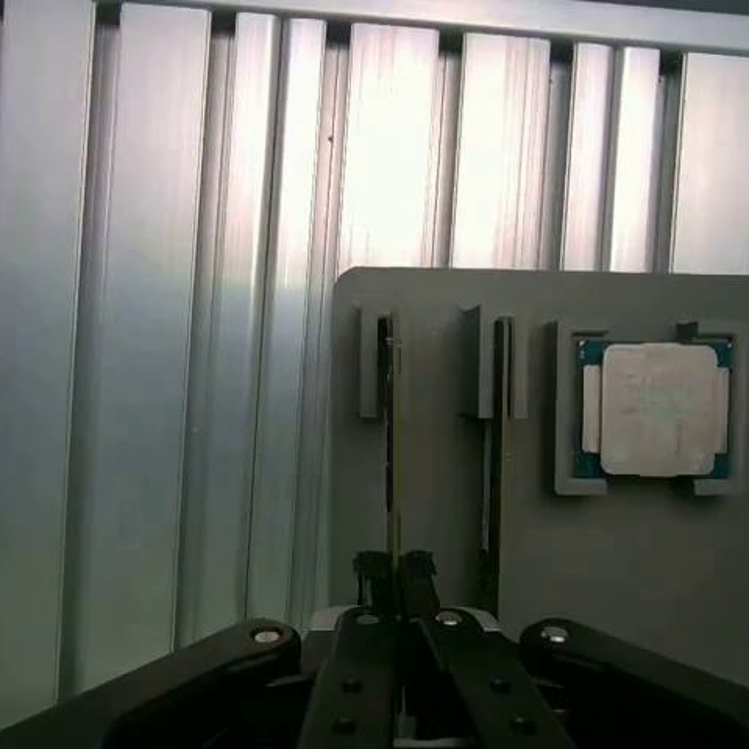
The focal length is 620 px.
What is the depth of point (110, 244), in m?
0.212
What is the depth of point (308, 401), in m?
0.215
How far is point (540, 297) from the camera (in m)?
0.210
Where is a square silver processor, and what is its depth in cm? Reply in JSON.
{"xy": [662, 425], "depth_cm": 19.8}
